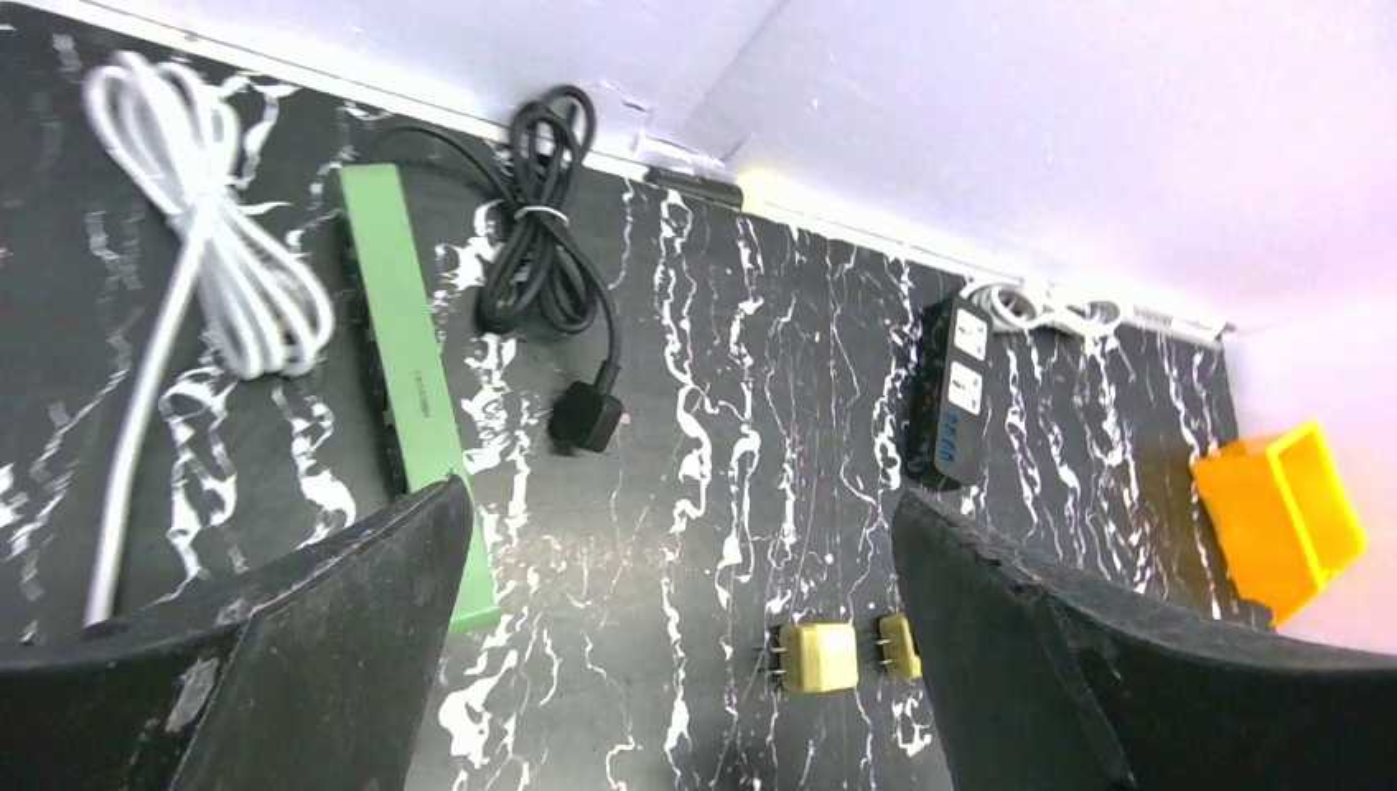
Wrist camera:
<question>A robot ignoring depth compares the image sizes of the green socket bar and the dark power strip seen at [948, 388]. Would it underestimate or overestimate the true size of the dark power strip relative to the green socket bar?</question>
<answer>underestimate</answer>
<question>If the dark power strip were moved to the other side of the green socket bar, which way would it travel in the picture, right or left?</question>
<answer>left</answer>
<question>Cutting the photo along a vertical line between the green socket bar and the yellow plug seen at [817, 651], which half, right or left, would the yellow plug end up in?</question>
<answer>right</answer>
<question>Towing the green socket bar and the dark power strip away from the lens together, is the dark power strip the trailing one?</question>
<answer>no</answer>
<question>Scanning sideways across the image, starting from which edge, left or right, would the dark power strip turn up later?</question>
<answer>left</answer>
